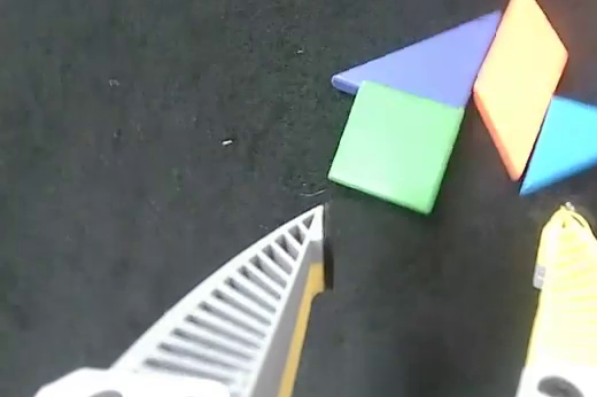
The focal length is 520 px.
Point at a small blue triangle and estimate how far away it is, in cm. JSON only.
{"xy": [582, 134], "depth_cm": 16.5}
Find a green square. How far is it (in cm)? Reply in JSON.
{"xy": [398, 135], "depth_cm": 16.3}
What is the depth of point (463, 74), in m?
0.18
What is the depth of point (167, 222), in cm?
17.3
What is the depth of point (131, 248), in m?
0.17
